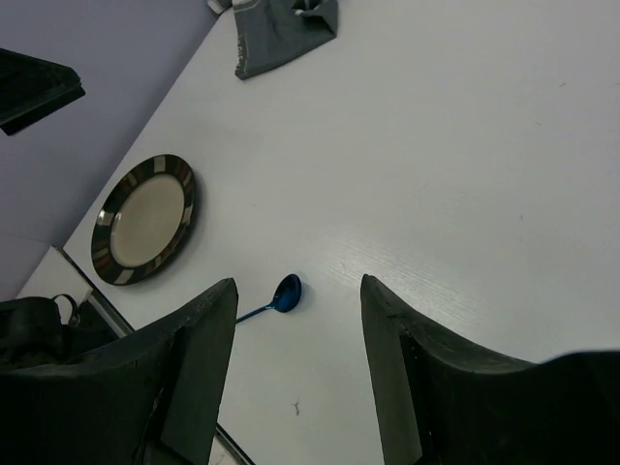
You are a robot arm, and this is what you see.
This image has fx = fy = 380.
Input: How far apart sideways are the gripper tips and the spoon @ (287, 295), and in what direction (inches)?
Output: Left 0.9 in
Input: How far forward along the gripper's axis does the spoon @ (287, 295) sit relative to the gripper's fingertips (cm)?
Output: 14.6 cm
